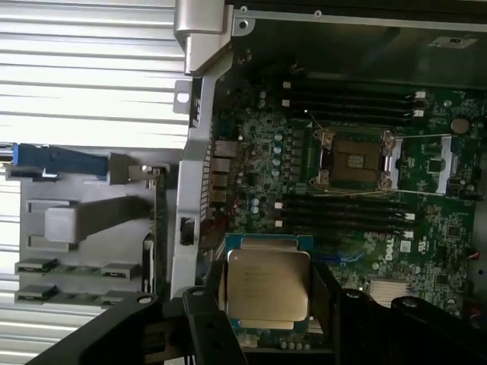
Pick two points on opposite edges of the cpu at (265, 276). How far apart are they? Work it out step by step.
Physical span ≈ 4.3 cm
Edges: (263, 327), (267, 235)
Apparent span = √((267 − 263)² + (327 − 235)²) = 92 px
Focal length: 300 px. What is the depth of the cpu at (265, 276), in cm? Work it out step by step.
Depth = focal length × physical span / apparent span = 300 × 4.3 / 92 = 14.0 cm
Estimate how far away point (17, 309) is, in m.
0.40
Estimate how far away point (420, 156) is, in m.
0.35
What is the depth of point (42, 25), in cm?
38.3
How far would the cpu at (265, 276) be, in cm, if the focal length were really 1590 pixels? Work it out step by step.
Depth = focal length × physical span / apparent span = 1590 × 4.3 / 92 = 74.3 cm
